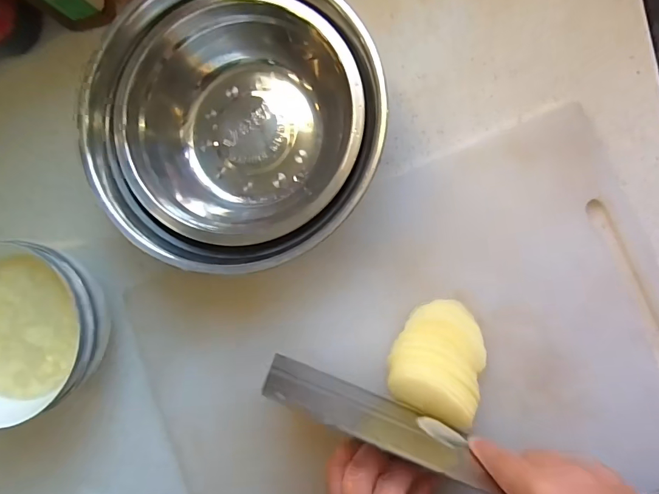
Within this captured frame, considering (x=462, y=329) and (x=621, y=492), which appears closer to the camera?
(x=621, y=492)

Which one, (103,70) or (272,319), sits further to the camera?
(272,319)

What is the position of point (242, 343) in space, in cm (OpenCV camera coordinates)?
(-8.4, 9.1, 42.1)

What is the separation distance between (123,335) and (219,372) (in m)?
0.100

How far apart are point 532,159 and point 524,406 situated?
0.690 feet

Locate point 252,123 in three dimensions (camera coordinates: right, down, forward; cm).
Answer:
(-7.5, -12.1, 41.7)

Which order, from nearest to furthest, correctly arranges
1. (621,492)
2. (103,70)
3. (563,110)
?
(621,492), (103,70), (563,110)

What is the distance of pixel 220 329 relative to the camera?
420 mm

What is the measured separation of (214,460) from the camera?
422 millimetres

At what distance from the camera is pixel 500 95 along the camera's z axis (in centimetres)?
39.3

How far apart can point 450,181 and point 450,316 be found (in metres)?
0.119

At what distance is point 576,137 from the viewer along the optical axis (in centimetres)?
38.3

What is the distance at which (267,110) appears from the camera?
1.369 feet

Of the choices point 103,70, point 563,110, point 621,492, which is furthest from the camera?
point 563,110

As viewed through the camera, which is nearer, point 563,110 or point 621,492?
point 621,492

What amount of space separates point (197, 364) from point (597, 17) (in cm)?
48.2

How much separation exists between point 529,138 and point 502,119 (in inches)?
1.13

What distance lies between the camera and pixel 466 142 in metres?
0.392

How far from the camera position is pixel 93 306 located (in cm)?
36.2

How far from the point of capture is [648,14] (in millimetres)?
384

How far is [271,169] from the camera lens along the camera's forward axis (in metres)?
0.412

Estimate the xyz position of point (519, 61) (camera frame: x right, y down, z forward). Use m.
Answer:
(0.171, -0.168, 0.390)

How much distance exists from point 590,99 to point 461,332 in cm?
23.2
